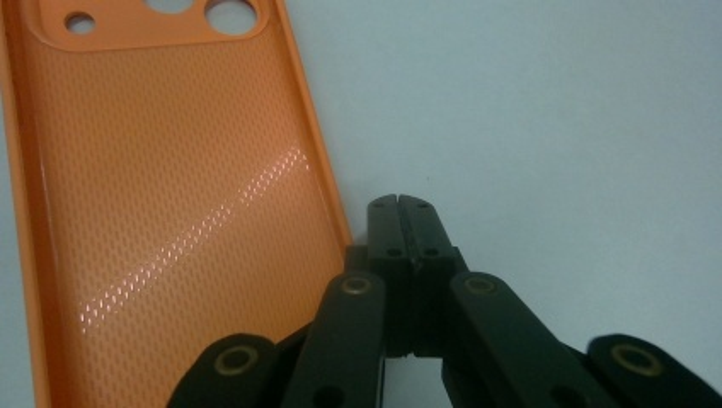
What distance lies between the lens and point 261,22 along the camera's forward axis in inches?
5.04

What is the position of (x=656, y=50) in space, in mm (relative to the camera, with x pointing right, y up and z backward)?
(148, 77, -184)

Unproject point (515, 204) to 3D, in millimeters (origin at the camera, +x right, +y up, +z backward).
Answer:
(57, 0, -137)

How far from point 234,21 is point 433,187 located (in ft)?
0.29

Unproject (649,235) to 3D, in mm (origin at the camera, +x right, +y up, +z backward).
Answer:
(117, -13, -149)

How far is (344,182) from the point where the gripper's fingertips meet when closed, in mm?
22

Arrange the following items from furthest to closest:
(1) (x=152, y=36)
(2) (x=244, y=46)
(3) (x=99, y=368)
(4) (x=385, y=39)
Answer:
(4) (x=385, y=39) > (2) (x=244, y=46) > (1) (x=152, y=36) > (3) (x=99, y=368)

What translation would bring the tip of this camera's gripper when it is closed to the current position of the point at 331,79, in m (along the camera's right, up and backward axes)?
(-0.020, 0.052, -0.018)

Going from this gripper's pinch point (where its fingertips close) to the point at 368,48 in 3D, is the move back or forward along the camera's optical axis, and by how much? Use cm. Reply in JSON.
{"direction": "forward", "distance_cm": 2.6}

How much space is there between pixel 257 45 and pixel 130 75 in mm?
41

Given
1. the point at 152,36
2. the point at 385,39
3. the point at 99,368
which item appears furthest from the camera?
the point at 385,39

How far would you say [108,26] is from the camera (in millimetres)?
99

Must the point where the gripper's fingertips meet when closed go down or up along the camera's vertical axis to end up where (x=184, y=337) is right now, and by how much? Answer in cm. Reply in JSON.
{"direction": "down", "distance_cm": 2.3}

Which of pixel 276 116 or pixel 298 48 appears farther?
pixel 298 48

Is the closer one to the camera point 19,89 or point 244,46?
point 19,89

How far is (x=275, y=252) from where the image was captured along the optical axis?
0.10m

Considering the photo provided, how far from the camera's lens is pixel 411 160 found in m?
0.13

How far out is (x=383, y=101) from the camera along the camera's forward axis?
0.442ft

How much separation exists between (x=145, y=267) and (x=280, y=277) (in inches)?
1.23

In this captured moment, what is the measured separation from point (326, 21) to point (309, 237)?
8.7cm

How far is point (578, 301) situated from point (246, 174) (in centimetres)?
12.2

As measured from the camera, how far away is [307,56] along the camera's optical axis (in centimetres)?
13.2

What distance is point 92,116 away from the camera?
3.68 inches

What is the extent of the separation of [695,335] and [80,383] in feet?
0.65

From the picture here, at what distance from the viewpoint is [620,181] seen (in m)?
0.15

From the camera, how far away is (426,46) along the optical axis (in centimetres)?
14.7

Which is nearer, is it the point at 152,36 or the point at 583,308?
the point at 152,36
